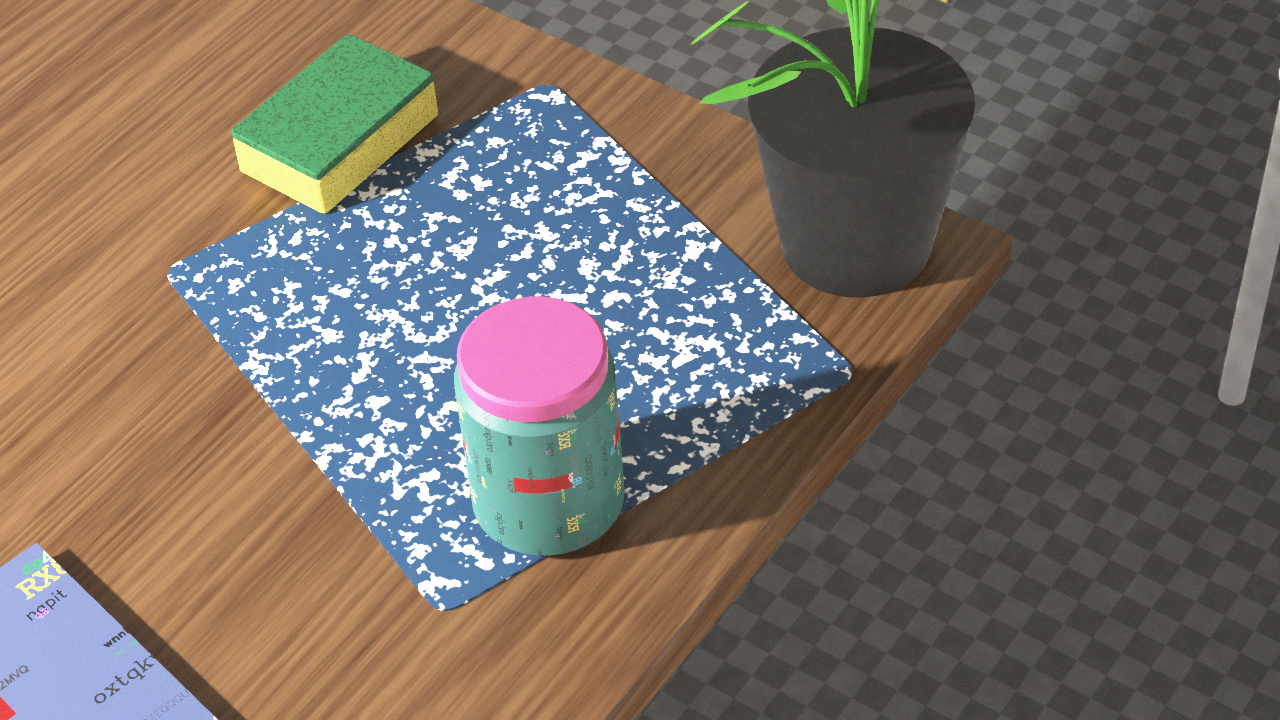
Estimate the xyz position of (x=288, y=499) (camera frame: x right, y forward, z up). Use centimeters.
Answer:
(-19.1, 128.5, -7.6)

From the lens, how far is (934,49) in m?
1.340

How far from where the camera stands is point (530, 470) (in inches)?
46.87

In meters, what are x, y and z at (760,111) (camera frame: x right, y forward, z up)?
(0.067, 1.311, 0.138)

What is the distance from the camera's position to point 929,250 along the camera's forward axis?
53.96 inches

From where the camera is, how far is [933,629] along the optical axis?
90.97 inches

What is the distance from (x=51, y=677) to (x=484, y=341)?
0.915ft

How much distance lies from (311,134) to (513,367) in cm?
32.0

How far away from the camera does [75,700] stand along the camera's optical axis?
46.79 inches

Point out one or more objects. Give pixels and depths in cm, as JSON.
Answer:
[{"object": "sponge", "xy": [335, 123], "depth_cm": 143.4}]

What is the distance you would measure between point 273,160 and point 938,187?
0.405m

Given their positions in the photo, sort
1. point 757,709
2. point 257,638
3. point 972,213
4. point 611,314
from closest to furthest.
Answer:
1. point 257,638
2. point 611,314
3. point 757,709
4. point 972,213

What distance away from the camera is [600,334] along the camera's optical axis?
1188 mm

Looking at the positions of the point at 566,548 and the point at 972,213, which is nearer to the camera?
the point at 566,548

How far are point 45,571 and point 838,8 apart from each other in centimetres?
52.4

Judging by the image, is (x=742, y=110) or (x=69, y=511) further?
(x=742, y=110)

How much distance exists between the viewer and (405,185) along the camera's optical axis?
1.446 metres

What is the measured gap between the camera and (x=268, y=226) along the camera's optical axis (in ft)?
4.680
